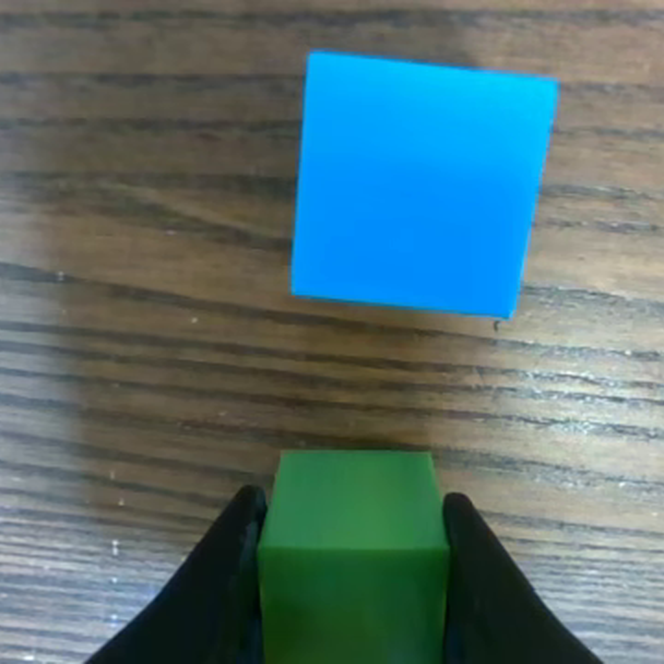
Q1. Which of the small blue cube near (425, 139) or the green cube near (351, 554) would a wiper moving upward from the image's bottom border reach sooner?
A1. The green cube.

Q2. With a dark bar growing down from the image's top, would the green cube near (351, 554) stay uncovered longer than the small blue cube near (425, 139)?
A2. Yes.

